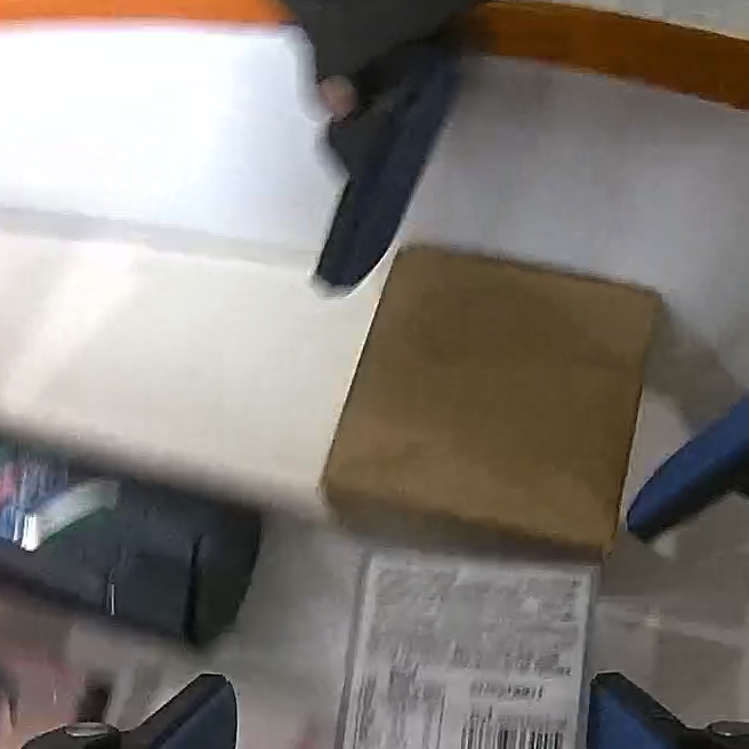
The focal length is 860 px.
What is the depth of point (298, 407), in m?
0.199
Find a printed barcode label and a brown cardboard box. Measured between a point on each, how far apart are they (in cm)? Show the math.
Printed barcode label: pixel (466, 657), depth ≈ 15.0 cm
Brown cardboard box: pixel (485, 431), depth ≈ 17.2 cm
Gap across the image ≈ 4.2 cm
Depth gap = 17.2 − 15.0 = 2.2 cm
Distance = √(gap across the image² + depth gap²) = √(4.2² + 2.2²) = 4.7 cm
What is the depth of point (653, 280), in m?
0.179
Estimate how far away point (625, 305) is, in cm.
17.8
